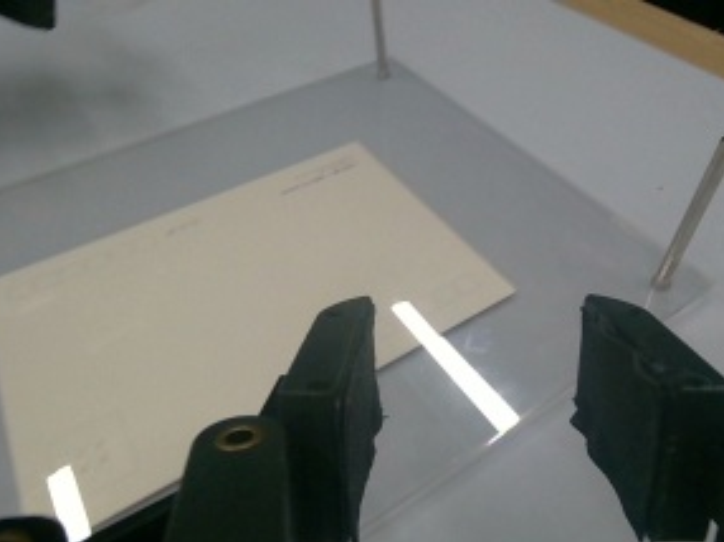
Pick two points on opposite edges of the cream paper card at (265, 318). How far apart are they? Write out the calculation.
Real size ≈ 18.9 cm
Edges: (5, 417), (464, 243)
Size in the image = √((464 - 5)² + (417 - 243)²) = 491 px
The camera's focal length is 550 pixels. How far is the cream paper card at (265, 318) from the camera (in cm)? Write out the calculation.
Distance from the camera = focal length × real size / size in the image = 550 × 18.9 / 491 = 21.2 cm
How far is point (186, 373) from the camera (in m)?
0.21
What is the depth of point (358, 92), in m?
0.34
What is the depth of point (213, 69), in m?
0.36
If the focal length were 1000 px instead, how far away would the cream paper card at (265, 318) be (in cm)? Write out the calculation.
Distance from the camera = focal length × real size / size in the image = 1000 × 18.9 / 491 = 38.5 cm
